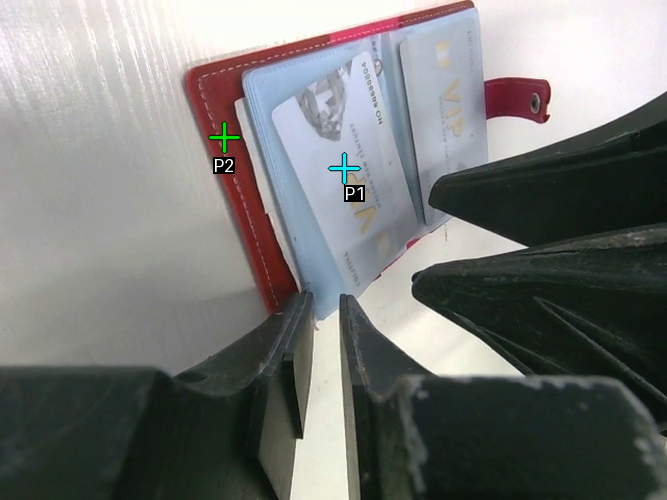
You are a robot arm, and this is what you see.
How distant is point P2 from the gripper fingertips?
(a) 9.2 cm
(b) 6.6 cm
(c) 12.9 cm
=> (b)
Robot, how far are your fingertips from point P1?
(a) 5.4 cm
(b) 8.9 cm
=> (a)
